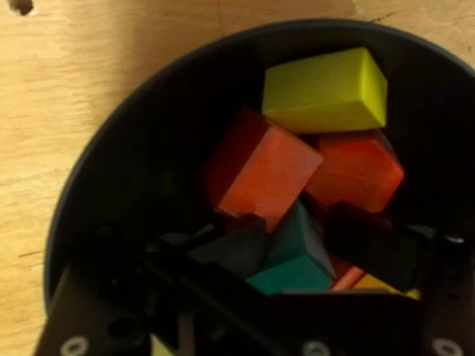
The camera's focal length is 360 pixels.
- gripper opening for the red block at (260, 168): 0.040 meters
